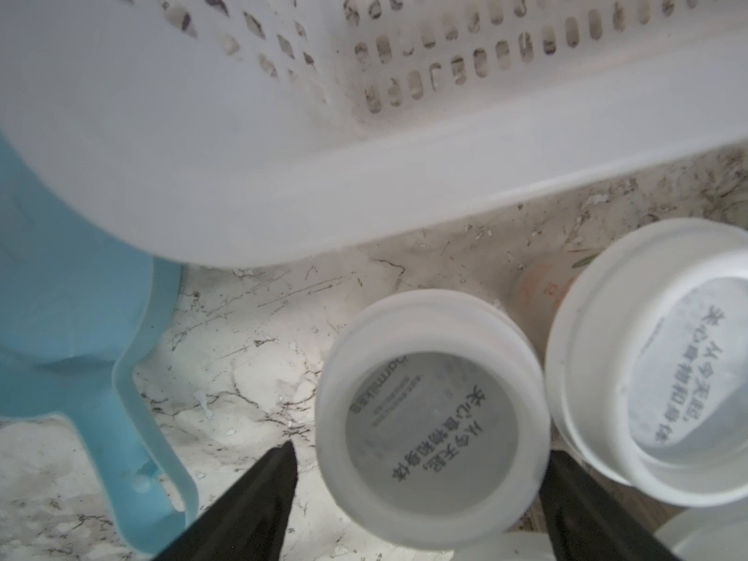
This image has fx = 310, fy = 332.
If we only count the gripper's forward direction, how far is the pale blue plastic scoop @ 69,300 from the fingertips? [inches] 3 in.
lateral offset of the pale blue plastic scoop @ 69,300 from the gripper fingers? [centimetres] 17 cm left.
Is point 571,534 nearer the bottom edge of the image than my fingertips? Yes.
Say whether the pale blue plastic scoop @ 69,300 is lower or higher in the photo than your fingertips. Higher.
